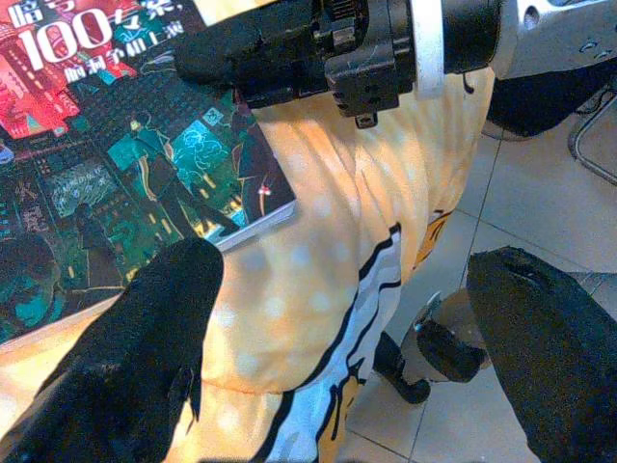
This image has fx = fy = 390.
Point <67, 338> sits 16.6 cm from the camera.
Comparing the tiled floor near <541, 192> and point <25, 67>, the more distant object is the tiled floor near <541, 192>.
Measured from the camera, the farther of point <471, 145> and point <549, 418> is point <471, 145>.
The z-distance from the camera to point <304, 142> is 21.8 cm.
